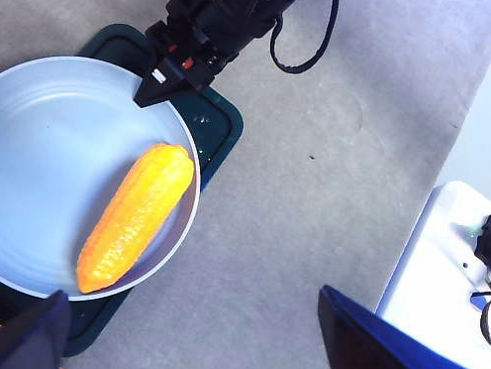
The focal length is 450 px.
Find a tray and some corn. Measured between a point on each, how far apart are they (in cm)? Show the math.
Tray: pixel (213, 123), depth ≈ 43.3 cm
Corn: pixel (137, 217), depth ≈ 34.6 cm
Offset across the image ≈ 10.6 cm
Depth offset = 43.3 - 34.6 = 8.7 cm
Straight-line distance = sqrt(offset across the image^2 + depth offset^2) = sqrt(10.6^2 + 8.7^2) = 13.7 cm
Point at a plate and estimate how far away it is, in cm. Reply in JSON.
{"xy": [31, 171], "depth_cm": 37.9}
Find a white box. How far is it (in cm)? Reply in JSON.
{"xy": [455, 282], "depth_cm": 45.3}
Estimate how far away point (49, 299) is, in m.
0.113
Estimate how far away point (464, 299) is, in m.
0.450
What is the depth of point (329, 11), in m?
0.504
